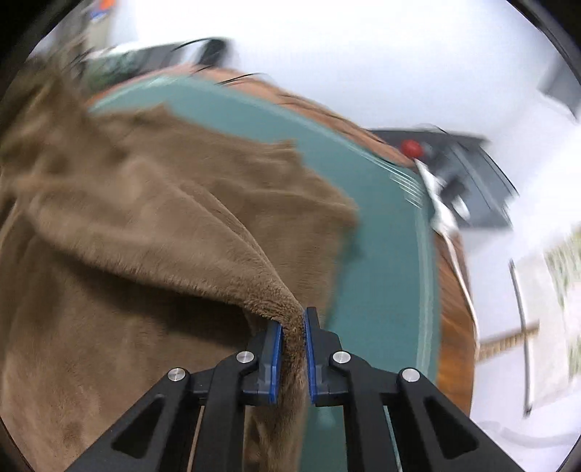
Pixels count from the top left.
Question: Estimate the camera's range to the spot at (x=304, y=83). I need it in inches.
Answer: 55.8

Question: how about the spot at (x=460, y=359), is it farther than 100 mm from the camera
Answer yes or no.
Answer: yes

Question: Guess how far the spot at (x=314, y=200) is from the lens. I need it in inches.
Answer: 9.4

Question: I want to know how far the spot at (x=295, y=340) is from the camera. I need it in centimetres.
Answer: 10.1

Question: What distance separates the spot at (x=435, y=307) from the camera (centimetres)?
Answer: 26.6

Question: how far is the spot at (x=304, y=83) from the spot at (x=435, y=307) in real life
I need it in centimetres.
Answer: 186.6

